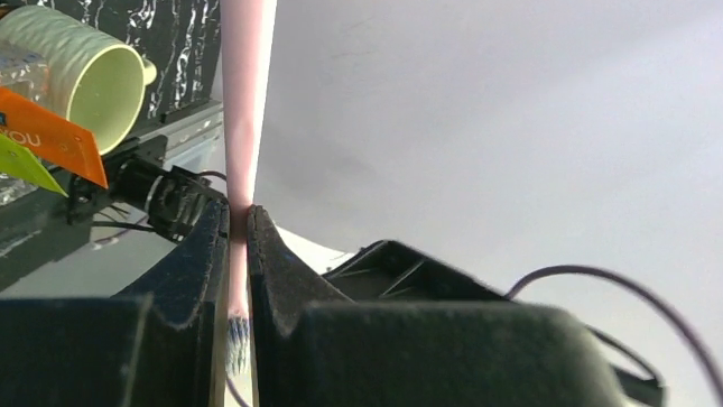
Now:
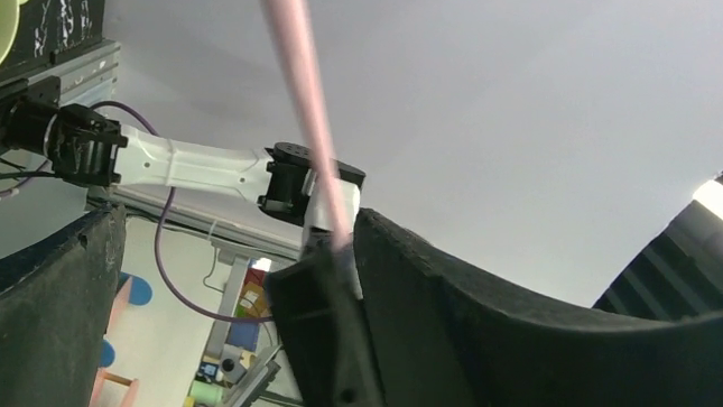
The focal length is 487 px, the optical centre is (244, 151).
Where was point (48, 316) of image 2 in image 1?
on the gripper
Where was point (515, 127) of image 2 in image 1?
[646, 235]
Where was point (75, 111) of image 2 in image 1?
[180, 176]
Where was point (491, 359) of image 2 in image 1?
on the gripper
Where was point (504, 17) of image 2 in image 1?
[639, 115]
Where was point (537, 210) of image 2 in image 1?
[672, 333]
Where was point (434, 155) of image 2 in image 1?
[544, 253]
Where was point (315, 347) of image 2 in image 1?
moved
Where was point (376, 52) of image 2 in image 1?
[486, 138]
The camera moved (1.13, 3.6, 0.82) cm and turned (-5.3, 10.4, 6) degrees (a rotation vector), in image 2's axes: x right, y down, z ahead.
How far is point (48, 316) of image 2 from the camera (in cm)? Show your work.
Match in image 1: it moves with the camera, so can't triangulate
Depth by eye ~ 9.1 cm
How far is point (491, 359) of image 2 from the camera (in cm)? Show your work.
Match in image 1: it moves with the camera, so can't triangulate
Depth by eye ~ 6.5 cm
